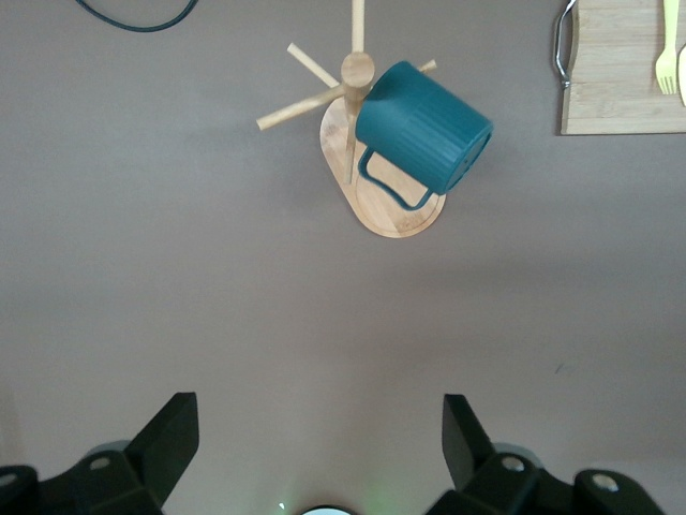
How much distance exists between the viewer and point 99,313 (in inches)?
25.31

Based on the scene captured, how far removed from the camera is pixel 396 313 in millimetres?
641

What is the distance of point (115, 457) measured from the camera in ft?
0.35

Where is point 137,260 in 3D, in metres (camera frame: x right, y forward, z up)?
(-0.315, 0.624, 0.003)

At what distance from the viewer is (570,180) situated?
597mm

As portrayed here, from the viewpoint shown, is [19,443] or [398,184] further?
[19,443]

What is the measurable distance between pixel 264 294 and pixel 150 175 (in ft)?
0.78

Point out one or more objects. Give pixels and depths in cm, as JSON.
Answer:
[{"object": "light wooden rack", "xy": [392, 220], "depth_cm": 59.9}, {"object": "dark teal cup", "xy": [423, 122], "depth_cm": 32.9}, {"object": "bamboo cutting board", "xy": [615, 75], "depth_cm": 55.0}]

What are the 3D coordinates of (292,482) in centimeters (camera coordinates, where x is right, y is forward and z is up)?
(-9.3, 70.8, -37.7)

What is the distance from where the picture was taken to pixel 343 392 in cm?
67.1

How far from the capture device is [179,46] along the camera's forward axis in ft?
1.84

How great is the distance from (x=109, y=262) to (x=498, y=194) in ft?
1.93

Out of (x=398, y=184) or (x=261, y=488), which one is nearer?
(x=398, y=184)

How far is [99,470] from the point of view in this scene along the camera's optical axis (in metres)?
0.10

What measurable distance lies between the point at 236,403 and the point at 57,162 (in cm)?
45.1

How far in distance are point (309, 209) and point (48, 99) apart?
39.3 cm

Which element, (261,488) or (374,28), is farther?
(261,488)

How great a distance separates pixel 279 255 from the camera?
622 millimetres
